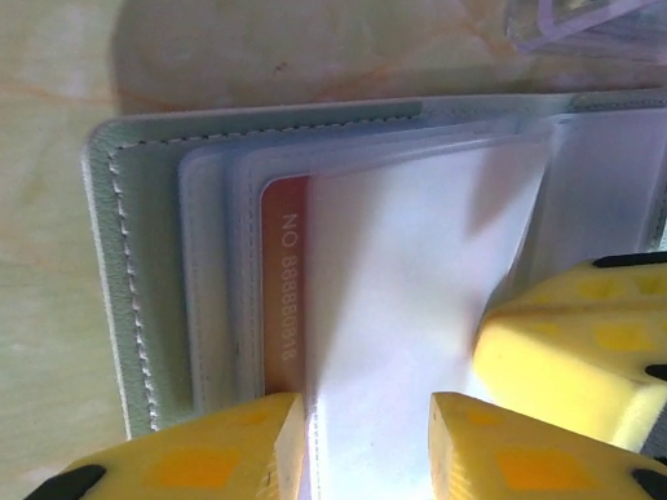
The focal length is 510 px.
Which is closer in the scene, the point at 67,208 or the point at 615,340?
the point at 67,208

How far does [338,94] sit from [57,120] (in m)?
0.043

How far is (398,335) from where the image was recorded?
10.2cm

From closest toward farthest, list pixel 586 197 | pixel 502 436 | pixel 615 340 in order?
pixel 502 436, pixel 615 340, pixel 586 197

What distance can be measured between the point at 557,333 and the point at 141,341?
0.261 feet

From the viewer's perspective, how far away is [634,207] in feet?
0.471

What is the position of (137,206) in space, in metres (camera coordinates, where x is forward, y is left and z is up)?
(0.075, 0.028, 0.006)

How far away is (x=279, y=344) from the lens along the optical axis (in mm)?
87

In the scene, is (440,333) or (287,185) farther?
(440,333)

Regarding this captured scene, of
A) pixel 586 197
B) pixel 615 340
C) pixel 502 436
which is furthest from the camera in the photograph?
pixel 586 197

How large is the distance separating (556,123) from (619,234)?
0.173 feet

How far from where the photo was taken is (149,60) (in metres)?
0.071

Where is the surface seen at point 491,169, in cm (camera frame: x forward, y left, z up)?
(9.8, -3.1, 1.6)

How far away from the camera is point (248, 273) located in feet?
0.264

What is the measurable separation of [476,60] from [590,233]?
0.064 m

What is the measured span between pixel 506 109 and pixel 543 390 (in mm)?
60

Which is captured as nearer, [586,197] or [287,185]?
[287,185]

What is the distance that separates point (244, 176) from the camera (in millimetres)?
74

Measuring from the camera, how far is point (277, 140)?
81mm

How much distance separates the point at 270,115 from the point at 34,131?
33 mm

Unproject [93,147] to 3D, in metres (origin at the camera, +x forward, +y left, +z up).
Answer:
(0.071, 0.033, 0.014)

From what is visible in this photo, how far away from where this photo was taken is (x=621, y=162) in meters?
0.131

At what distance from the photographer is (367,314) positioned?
0.094 meters
